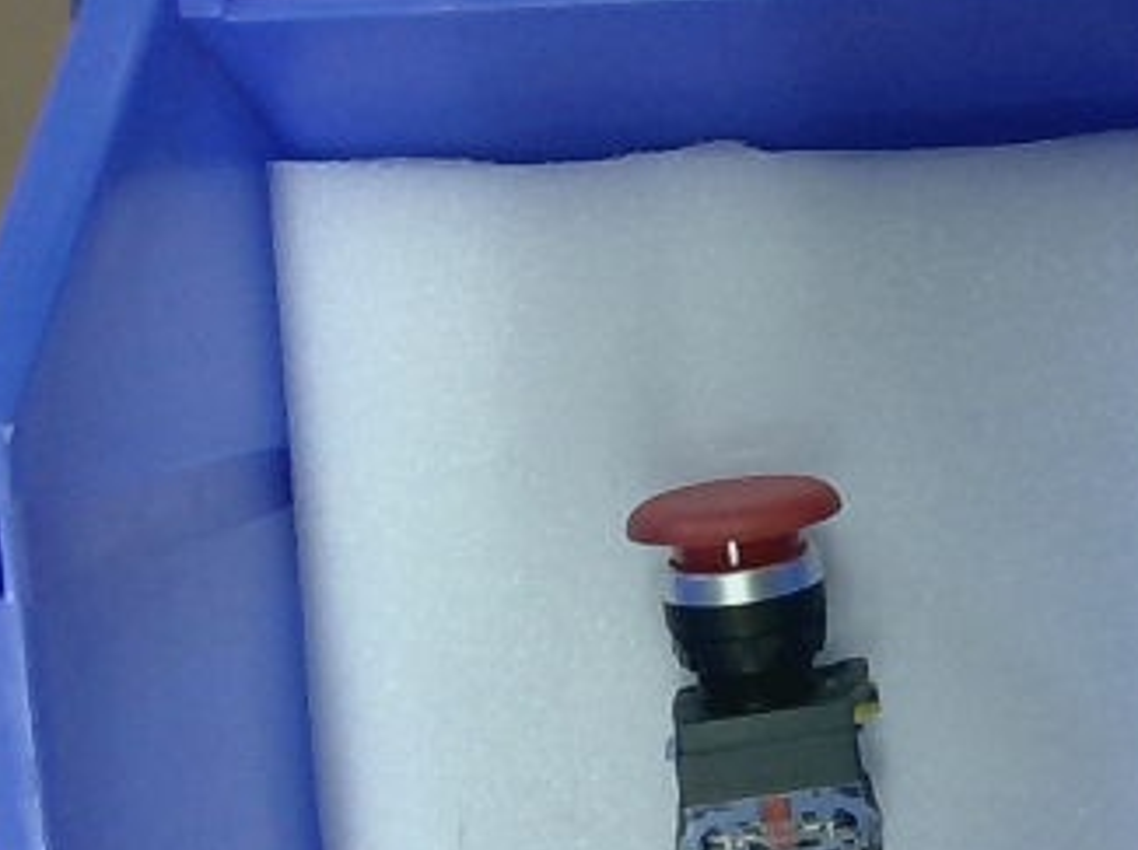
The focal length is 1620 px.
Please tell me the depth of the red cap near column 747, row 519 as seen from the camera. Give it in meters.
0.273 meters
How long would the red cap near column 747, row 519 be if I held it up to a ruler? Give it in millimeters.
36 millimeters
